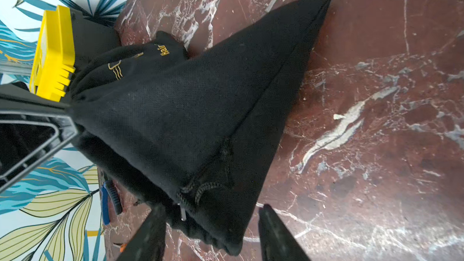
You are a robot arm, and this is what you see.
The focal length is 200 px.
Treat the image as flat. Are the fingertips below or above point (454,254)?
above

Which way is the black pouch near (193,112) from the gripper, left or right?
left

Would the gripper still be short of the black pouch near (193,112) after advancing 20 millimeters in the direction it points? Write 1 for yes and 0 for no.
1

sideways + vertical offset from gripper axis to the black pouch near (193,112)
left 13 millimeters, up 23 millimeters

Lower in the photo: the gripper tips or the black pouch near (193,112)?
the gripper tips

